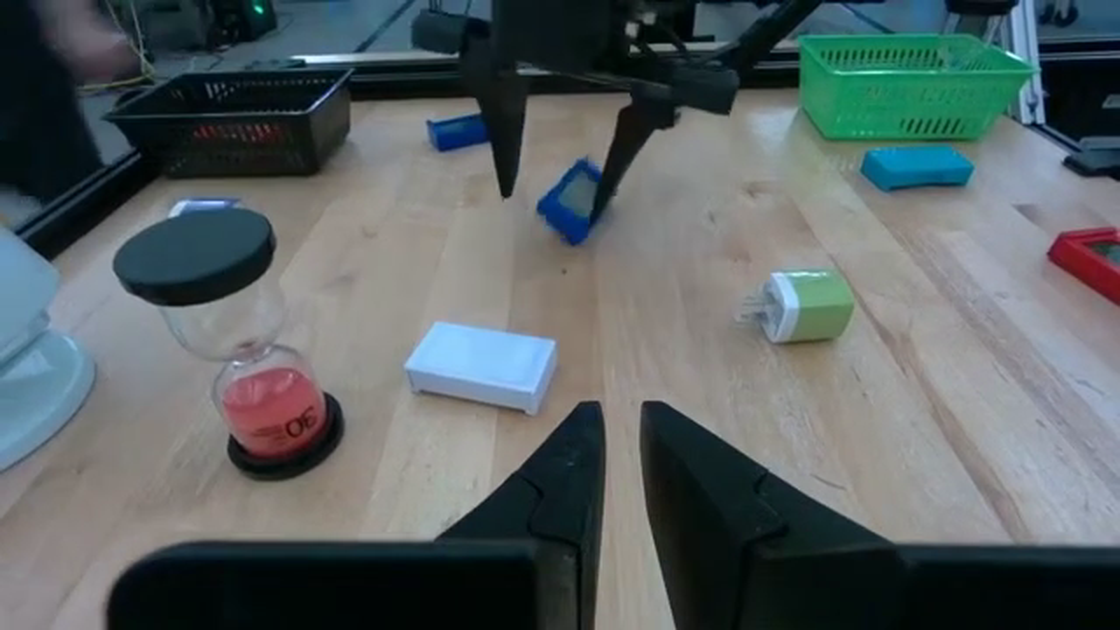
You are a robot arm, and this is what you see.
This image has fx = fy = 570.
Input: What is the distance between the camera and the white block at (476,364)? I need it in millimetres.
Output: Roughly 249 mm.
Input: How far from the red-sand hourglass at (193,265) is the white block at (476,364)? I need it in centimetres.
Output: I get 11.4 cm.
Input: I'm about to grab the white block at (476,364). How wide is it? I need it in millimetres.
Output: Close to 33 mm.
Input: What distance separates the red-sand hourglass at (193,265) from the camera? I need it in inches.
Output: I'd say 6.7 in.
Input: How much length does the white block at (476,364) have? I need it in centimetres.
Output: 6.4 cm end to end.
